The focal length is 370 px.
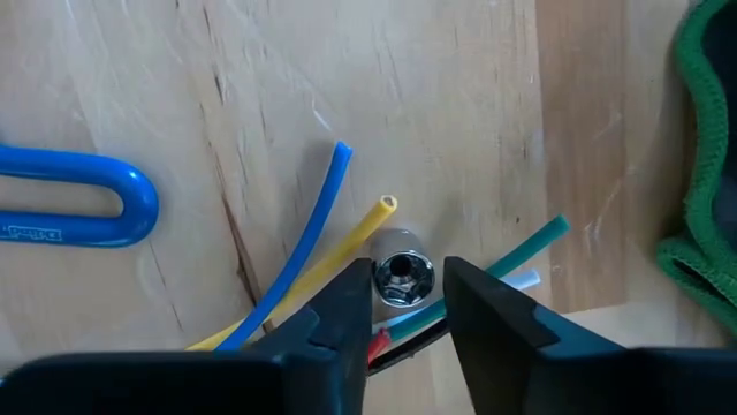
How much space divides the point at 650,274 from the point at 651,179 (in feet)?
0.108

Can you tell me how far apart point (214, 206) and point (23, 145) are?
5.6cm

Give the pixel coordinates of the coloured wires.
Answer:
(314, 223)

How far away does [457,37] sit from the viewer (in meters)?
0.105

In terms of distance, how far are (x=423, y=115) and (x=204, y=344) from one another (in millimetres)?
102

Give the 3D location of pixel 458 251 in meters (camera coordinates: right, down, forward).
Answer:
(0.027, 0.013, 0.120)

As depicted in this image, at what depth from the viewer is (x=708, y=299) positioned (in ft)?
0.373

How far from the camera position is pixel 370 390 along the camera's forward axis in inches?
5.12

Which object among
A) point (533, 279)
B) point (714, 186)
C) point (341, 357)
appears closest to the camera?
point (341, 357)

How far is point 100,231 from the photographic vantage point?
108 millimetres

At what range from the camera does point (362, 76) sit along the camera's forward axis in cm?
10.7

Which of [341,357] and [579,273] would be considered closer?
[341,357]

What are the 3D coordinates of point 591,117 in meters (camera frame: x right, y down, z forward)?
(0.065, -0.028, 0.112)

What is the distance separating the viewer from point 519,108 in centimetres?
11.0

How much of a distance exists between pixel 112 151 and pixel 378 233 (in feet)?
0.271

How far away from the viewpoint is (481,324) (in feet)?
0.252

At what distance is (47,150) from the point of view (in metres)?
0.108

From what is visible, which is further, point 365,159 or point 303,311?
point 365,159
